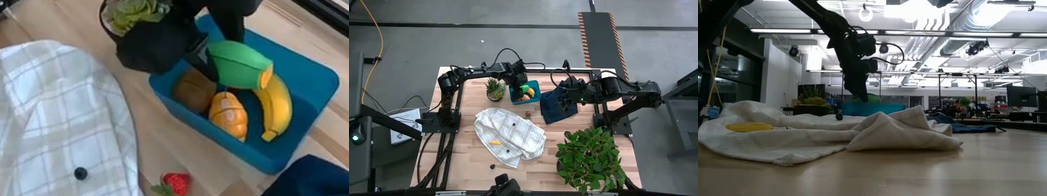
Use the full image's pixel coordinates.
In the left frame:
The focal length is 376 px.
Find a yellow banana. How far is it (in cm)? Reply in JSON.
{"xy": [276, 105], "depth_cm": 43.4}
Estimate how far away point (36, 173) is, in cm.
45.5
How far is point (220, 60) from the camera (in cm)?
39.3
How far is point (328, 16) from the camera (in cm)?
50.0
